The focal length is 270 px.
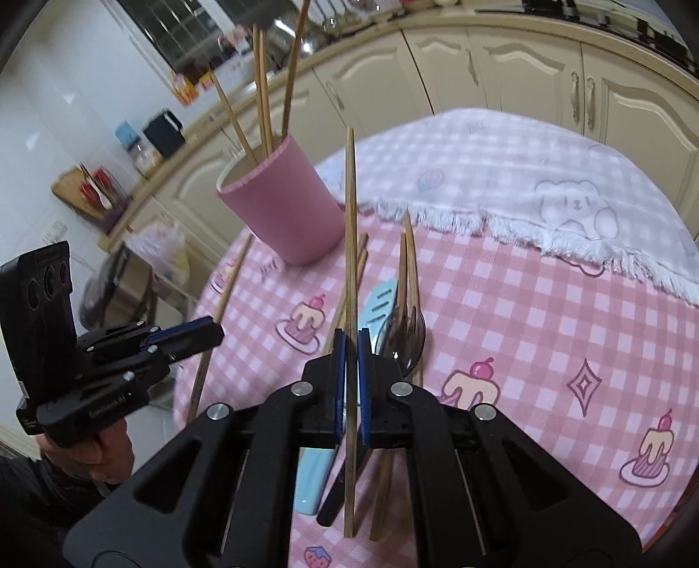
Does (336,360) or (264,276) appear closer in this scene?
(336,360)

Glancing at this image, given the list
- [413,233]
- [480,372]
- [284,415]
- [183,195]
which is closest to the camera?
[284,415]

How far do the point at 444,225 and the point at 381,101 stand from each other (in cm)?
106.7

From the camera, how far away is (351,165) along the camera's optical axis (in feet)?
0.566

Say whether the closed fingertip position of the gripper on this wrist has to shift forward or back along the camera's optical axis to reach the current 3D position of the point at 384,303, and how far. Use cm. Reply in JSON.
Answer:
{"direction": "forward", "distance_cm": 7.0}

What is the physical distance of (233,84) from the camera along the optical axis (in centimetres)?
116.8

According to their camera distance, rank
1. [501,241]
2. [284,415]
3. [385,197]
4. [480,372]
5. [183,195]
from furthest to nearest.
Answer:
[183,195]
[385,197]
[501,241]
[480,372]
[284,415]

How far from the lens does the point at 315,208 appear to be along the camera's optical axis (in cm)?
23.0

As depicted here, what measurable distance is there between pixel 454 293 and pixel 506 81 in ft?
2.649

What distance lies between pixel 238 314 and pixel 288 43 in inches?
49.42

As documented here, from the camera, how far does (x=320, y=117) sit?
38.89 inches

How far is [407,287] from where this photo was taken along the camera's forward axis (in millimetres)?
202

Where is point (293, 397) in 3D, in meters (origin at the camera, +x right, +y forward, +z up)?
(-0.018, 0.074, -0.039)

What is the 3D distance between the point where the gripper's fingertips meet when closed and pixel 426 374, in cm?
6.3

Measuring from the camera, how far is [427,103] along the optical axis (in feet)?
3.560

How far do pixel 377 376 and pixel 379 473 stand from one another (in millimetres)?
101

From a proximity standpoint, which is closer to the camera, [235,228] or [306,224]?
[306,224]

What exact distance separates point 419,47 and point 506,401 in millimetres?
1208

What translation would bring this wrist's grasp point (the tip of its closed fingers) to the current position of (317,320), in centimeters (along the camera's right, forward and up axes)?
(-3.0, 9.3, -0.6)

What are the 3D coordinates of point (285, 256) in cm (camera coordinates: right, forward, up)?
(-6.6, 26.1, 1.3)

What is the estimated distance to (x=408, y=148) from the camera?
0.298 meters

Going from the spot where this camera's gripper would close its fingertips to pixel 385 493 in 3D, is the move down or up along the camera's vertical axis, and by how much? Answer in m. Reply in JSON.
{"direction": "down", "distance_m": 0.102}

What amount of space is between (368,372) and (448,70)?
1.116m

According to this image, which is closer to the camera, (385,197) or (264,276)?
(385,197)

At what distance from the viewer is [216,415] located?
62 mm

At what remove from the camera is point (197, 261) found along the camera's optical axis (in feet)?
3.981

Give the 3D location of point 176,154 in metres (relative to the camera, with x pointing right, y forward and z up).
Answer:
(-0.780, 0.934, 0.506)
